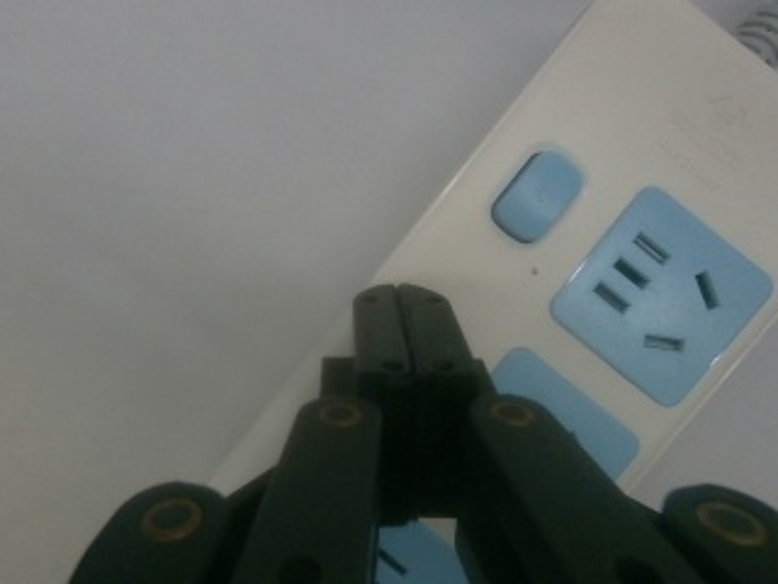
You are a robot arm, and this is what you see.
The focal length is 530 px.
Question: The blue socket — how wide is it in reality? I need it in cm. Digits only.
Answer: 3.5

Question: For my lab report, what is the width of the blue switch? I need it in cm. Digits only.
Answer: 1.2

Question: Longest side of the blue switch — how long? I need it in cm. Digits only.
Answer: 1.9

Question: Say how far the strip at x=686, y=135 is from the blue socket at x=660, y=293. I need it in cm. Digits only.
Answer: 3.3

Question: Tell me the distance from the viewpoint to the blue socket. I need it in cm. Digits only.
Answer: 10.9

